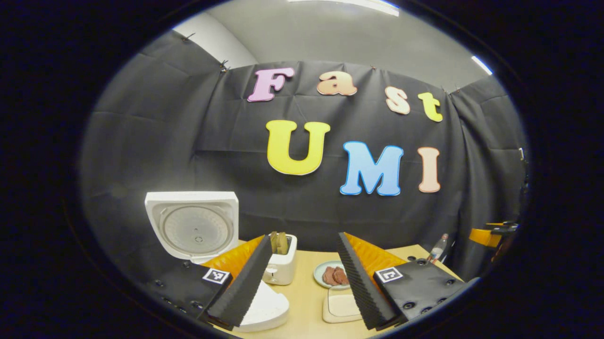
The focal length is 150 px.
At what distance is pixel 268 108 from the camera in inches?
33.11

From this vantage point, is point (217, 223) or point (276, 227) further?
point (276, 227)

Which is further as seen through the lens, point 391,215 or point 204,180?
point 204,180

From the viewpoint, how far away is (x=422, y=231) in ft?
2.25

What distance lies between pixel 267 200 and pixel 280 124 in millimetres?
506

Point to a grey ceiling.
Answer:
(330, 37)

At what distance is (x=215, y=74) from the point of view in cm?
83.1

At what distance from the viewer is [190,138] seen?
0.76 meters

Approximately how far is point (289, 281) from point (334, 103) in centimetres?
105.3

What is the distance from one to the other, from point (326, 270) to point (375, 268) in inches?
25.11

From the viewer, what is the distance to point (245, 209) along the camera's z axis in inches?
32.89

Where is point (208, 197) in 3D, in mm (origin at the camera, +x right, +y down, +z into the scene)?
(-236, 74, 323)

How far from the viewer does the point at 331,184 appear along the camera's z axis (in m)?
0.79

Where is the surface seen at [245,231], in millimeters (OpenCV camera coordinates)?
(-358, 431, 839)

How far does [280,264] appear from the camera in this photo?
41.2cm

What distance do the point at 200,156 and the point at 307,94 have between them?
83.2 cm

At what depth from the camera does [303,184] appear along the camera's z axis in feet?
2.65

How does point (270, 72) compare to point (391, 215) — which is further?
point (270, 72)
